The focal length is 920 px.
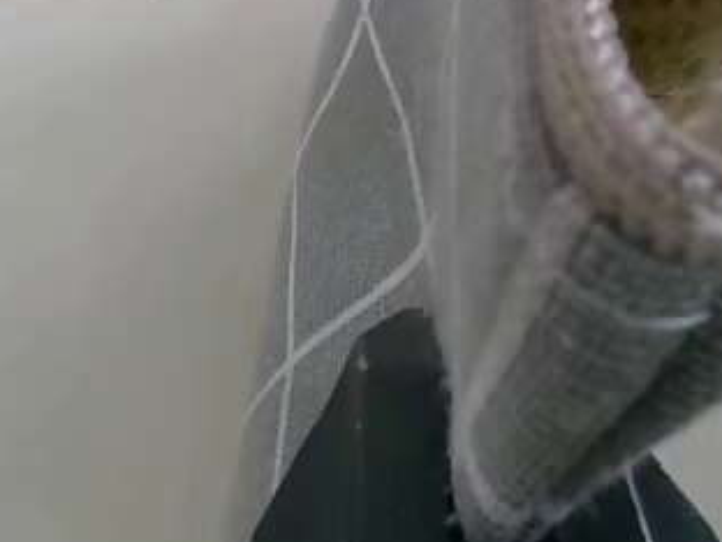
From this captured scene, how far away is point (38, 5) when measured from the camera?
25.7cm

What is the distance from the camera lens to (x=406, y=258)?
0.11 m

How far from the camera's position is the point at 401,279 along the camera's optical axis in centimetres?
10.6

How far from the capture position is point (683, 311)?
0.05 m

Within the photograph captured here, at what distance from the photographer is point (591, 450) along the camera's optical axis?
5.7cm

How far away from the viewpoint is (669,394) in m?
0.05

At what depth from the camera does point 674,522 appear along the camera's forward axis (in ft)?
0.21

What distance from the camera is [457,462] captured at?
0.209ft

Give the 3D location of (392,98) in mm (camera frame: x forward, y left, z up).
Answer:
(121, -4, 23)

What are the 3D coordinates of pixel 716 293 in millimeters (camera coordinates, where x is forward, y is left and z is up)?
(51, -20, -1)

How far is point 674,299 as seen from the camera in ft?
0.17
